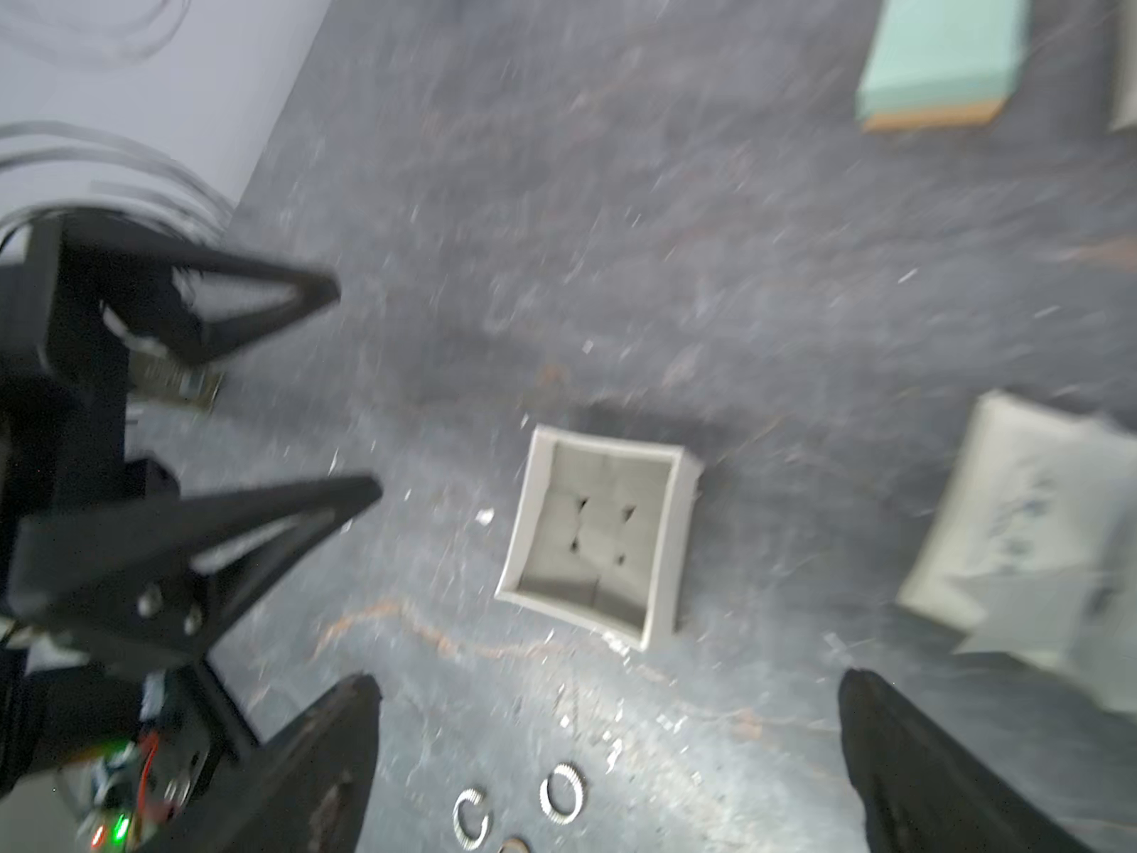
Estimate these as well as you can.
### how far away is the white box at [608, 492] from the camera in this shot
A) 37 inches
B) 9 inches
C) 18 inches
B)

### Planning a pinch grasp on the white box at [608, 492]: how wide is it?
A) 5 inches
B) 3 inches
B)

